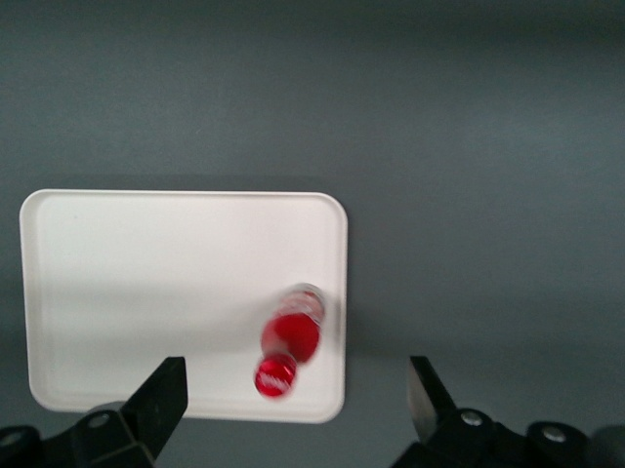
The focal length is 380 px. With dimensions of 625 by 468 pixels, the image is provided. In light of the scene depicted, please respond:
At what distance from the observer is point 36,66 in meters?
0.42

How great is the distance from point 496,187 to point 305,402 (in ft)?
1.08

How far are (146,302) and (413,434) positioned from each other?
352 millimetres

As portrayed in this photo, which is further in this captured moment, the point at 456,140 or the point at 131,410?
the point at 456,140

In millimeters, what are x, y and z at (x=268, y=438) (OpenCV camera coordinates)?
(-59, 247, 452)

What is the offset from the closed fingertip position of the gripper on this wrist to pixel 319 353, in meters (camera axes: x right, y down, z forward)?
(0.013, 0.085, 0.280)

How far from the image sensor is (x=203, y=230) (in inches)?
16.96

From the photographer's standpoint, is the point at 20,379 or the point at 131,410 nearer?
the point at 131,410

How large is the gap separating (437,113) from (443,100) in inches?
0.60

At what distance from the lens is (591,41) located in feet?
1.29

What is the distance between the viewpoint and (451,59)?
0.40m

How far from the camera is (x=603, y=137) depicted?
40.0 centimetres

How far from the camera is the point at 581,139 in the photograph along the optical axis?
402mm

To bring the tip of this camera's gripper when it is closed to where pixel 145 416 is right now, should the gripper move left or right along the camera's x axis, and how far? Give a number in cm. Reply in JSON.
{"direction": "left", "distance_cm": 4.1}

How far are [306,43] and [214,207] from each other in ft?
0.68

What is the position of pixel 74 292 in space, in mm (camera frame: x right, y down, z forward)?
(-290, 69, 446)

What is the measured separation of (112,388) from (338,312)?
0.29 metres

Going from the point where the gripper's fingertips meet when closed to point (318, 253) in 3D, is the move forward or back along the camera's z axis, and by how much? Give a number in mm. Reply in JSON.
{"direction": "forward", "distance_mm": 270}

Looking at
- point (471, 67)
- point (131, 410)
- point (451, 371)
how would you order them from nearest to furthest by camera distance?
1. point (131, 410)
2. point (471, 67)
3. point (451, 371)

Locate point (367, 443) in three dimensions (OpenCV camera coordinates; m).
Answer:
(0.060, 0.250, 0.446)

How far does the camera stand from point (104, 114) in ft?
1.39

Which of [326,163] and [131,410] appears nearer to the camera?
[131,410]

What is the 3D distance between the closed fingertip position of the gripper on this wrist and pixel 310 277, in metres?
0.27

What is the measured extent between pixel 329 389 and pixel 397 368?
0.273 feet

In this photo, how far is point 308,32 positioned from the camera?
1.331 feet

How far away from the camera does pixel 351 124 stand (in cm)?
41.3

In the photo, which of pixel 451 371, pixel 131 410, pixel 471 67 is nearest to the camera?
pixel 131 410
